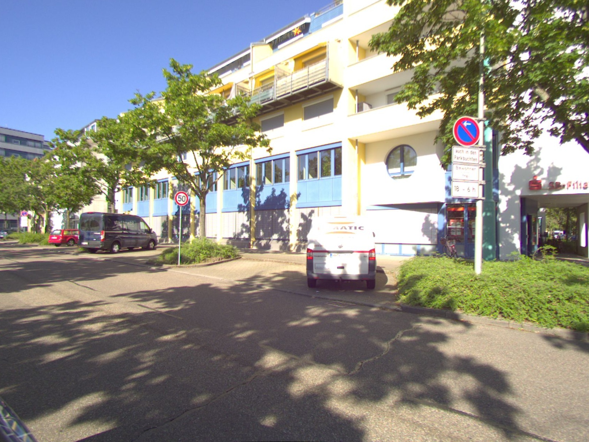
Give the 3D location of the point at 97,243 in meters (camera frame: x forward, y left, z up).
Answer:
(21.30, 11.61, -1.26)

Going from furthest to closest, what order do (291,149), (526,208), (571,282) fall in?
(291,149), (526,208), (571,282)

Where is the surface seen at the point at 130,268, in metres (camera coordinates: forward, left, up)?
(14.77, 6.66, -1.86)

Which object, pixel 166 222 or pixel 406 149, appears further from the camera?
pixel 166 222

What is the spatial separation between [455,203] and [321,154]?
7790 millimetres

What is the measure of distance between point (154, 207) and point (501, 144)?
30.4 m

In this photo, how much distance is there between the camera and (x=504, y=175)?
1778 centimetres

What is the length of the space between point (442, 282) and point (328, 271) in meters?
2.78

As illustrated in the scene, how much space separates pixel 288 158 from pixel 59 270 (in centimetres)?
1413

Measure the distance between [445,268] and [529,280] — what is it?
82.0 inches

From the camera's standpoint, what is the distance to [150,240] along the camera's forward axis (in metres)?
25.8

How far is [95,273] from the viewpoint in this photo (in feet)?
42.3

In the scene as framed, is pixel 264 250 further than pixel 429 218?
Yes

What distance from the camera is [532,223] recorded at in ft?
66.8

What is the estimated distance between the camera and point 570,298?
5.87 meters

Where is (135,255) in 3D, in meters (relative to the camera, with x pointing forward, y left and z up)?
(21.68, 9.49, -1.97)

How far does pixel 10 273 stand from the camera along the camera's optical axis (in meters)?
12.4

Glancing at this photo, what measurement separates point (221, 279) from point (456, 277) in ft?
22.7

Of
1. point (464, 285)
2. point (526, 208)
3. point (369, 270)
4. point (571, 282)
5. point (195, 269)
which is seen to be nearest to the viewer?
point (571, 282)

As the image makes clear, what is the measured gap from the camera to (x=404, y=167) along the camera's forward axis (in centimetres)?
1989

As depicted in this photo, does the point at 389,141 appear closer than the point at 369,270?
No

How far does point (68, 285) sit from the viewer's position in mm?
9875

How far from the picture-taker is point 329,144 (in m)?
21.0
